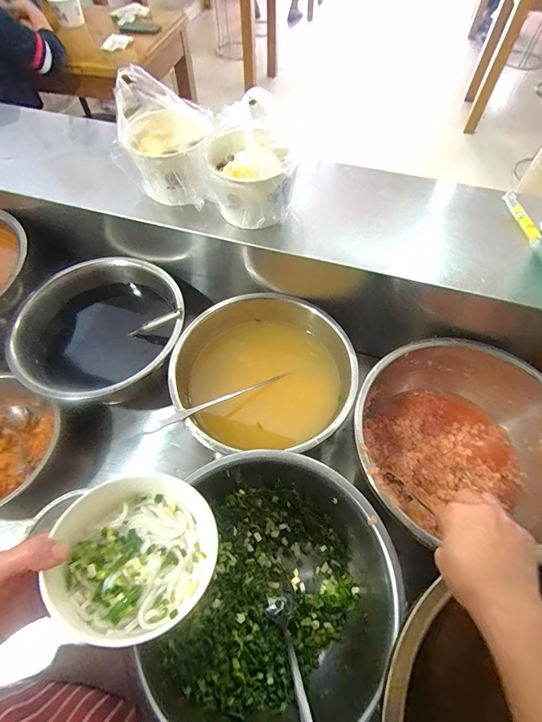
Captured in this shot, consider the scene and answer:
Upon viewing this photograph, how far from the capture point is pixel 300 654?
1.443ft

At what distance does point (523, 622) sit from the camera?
9.99 inches

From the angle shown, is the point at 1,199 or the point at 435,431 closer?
the point at 435,431

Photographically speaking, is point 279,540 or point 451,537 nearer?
point 451,537

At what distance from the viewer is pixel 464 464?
54.9cm

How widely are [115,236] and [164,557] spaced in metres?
0.60

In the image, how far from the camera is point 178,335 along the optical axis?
57.3 cm

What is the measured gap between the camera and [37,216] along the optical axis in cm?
70.6

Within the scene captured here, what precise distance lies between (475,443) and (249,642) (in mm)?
429

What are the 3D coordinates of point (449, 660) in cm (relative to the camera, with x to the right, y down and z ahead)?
(18.3, 30.8, 37.1)

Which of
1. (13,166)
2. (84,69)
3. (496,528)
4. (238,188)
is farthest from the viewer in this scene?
(84,69)

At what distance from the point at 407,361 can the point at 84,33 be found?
7.130ft

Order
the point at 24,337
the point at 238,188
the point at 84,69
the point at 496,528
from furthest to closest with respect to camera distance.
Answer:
1. the point at 84,69
2. the point at 24,337
3. the point at 238,188
4. the point at 496,528

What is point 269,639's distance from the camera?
0.43m

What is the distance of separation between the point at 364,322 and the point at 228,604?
0.53 m

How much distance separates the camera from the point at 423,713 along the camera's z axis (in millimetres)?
358

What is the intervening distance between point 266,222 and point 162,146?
198 mm

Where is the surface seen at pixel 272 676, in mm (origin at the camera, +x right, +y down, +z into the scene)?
(2, 367, 421)

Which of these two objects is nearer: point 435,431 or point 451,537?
point 451,537

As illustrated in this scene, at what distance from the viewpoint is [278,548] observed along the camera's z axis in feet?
1.66

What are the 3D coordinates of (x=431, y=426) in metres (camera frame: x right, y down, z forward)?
(0.260, 0.106, 0.583)

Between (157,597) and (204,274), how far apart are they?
558 mm

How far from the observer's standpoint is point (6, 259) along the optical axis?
2.534ft
